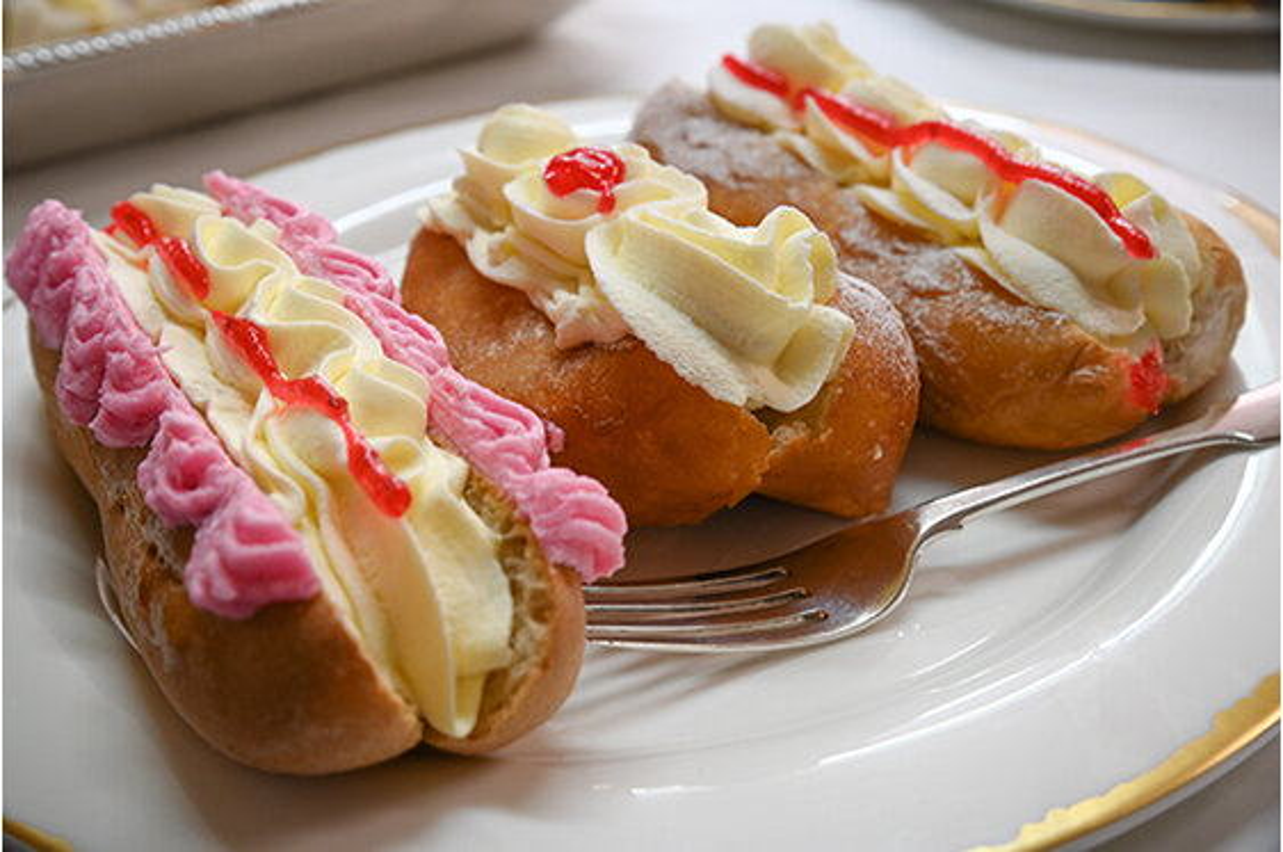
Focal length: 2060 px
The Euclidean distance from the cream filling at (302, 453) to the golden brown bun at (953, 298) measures 0.134 m.
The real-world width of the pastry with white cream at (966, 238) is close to 0.055 m.
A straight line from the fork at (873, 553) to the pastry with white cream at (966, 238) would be 0.073 m long.
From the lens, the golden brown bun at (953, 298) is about 0.387 m away.
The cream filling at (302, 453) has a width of 0.029 m.
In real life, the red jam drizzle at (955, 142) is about 0.091 m long.
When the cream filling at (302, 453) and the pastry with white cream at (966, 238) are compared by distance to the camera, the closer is the cream filling.
